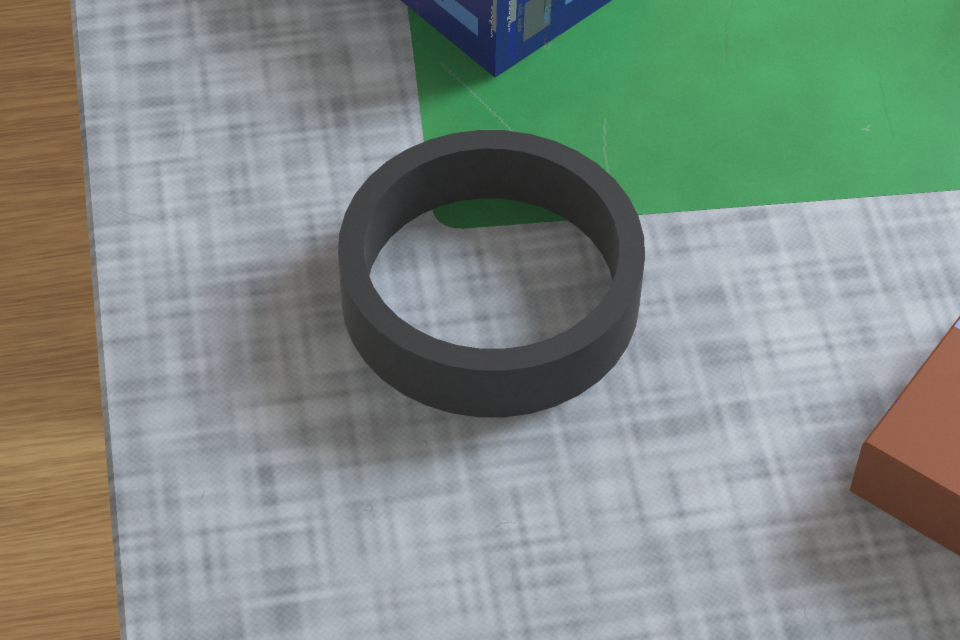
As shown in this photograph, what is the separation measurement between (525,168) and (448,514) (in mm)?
119

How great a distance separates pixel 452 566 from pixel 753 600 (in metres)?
0.084

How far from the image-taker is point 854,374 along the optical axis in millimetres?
647

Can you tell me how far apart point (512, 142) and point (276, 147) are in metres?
0.081

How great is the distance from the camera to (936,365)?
61.7cm

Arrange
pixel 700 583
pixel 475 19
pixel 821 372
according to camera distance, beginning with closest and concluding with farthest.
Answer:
1. pixel 700 583
2. pixel 821 372
3. pixel 475 19

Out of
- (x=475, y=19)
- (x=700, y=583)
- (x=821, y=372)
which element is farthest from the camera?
(x=475, y=19)

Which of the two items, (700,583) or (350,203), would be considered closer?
(700,583)

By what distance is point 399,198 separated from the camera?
26.24 inches

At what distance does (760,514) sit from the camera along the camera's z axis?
2.027 feet

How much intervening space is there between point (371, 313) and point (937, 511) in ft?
0.557

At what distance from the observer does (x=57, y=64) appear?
197.8 cm

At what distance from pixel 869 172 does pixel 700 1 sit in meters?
0.091

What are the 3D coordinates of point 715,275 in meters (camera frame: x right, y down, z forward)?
(0.073, -0.014, 0.669)

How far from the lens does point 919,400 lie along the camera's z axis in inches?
24.01

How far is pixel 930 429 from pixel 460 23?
0.214 m

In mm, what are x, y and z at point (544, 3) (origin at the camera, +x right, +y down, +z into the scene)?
(21, -103, 708)

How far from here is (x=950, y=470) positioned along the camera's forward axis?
596mm

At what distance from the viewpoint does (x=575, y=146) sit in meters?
0.700

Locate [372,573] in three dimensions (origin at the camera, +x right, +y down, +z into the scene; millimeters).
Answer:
(-30, 71, 605)

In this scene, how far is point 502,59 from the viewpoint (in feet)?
2.335

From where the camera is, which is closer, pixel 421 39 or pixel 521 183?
pixel 521 183
